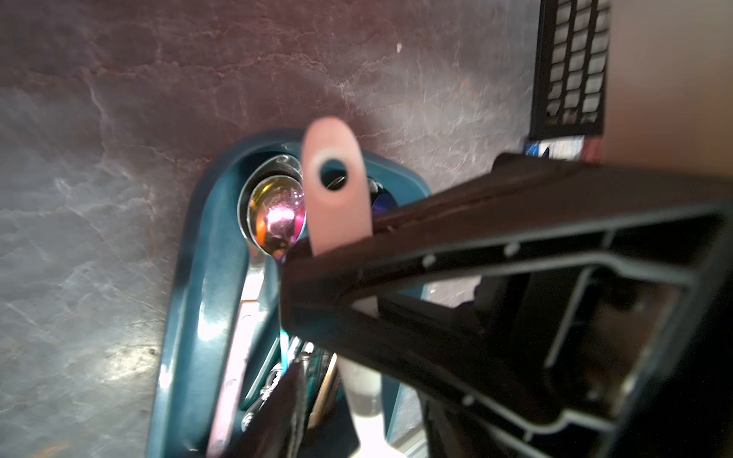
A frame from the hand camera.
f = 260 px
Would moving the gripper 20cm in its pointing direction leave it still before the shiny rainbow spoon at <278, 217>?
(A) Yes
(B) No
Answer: B
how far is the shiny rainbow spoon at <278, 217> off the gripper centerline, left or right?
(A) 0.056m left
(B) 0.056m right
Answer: A
